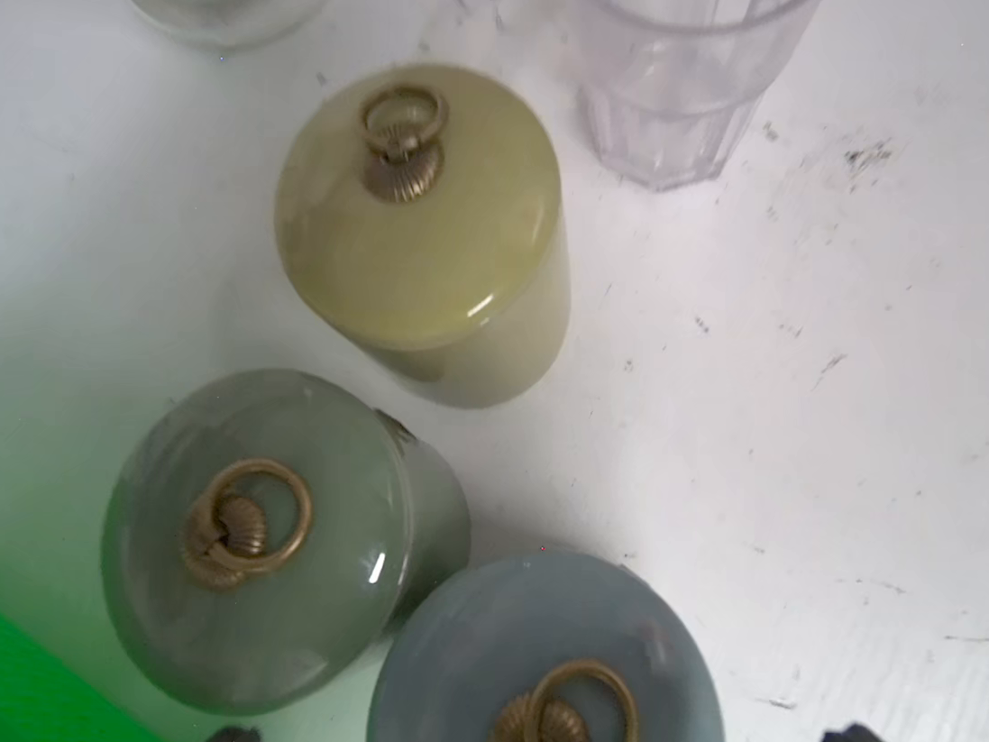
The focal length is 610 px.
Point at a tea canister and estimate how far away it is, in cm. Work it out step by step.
Location: (417, 195)
Edges: (279, 251), (562, 225)
Span in the image = √((562 - 279)² + (251 - 225)²) = 284 px
Physical span ≈ 7.5 cm
Distance from the camera = focal length × physical span / span in the image = 610 × 7.5 / 284 = 16.1 cm
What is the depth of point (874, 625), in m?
0.210
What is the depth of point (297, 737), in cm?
21.9
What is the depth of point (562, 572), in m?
0.137
